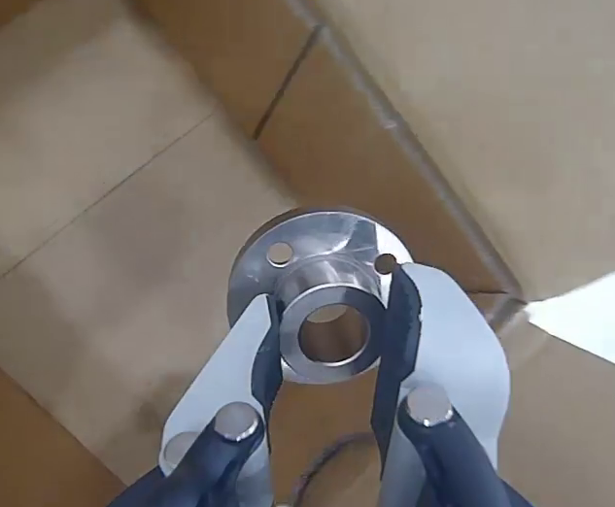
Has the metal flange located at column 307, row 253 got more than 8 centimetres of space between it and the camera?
yes
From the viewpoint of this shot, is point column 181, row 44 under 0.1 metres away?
no
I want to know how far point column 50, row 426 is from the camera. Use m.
0.279 metres
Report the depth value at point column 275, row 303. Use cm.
12.0 centimetres
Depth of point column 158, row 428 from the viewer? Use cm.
30.8 centimetres
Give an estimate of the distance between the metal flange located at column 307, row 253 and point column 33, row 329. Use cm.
24.6 centimetres
